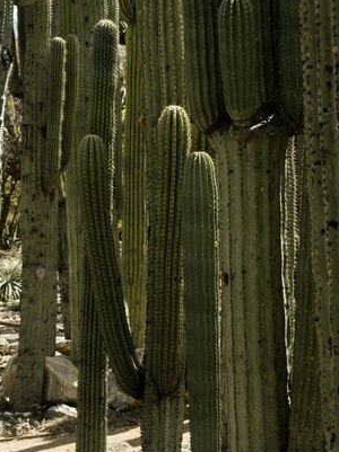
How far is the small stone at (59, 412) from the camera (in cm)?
805.5
